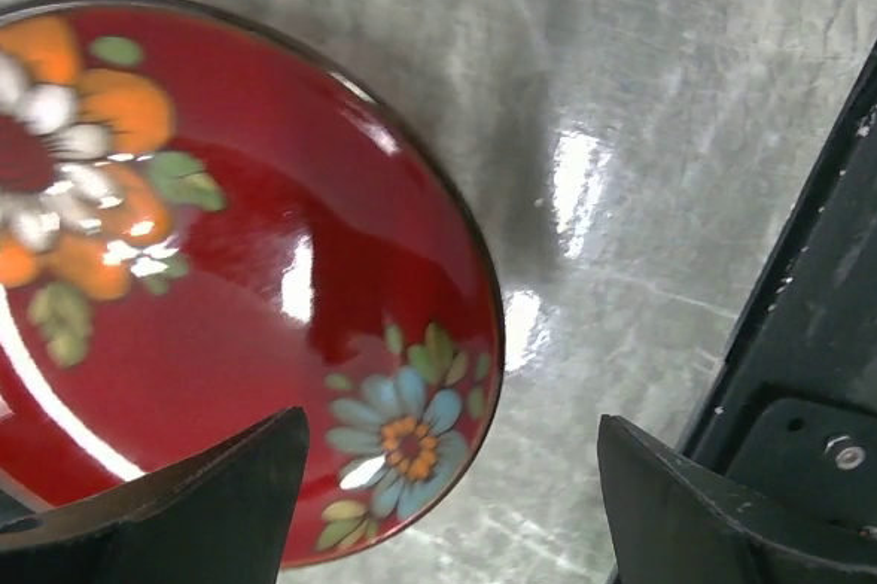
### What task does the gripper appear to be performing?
Approaching the rim of a round object, possibly to grasp it.

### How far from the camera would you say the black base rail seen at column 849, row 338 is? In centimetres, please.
Roughly 20.8 cm.

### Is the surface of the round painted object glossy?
Yes, its surface is glossy and shows bright reflections.

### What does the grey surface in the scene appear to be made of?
The grey surface appears to be made of scuffed metal.

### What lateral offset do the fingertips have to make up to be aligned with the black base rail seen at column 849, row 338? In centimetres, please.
14.0 cm right.

